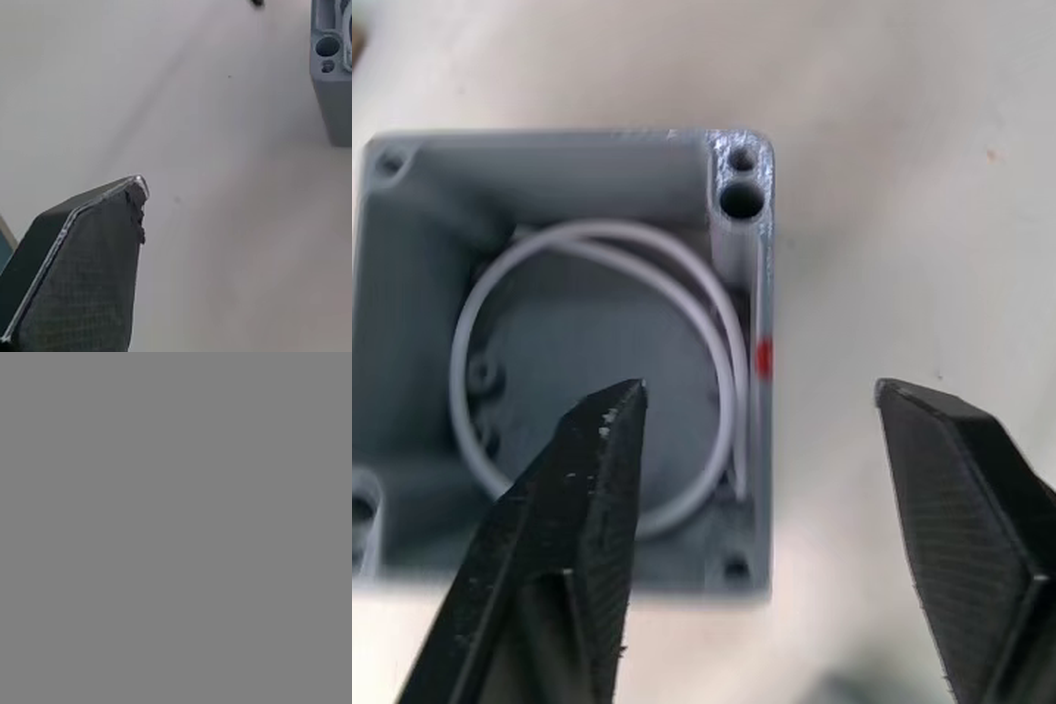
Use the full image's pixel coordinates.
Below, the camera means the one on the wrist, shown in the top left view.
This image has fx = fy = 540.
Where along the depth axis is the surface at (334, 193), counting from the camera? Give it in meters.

The camera is 0.179 m from the surface at (334, 193).

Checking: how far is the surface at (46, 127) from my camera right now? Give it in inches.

The surface at (46, 127) sits about 9.1 in away.

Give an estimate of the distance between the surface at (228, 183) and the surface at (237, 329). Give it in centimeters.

Around 5.1 cm.

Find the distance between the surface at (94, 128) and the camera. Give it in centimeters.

Somewhere near 22.4 cm.

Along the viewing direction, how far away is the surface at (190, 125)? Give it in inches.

Close to 8.3 in.

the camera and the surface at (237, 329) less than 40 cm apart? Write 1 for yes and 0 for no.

1

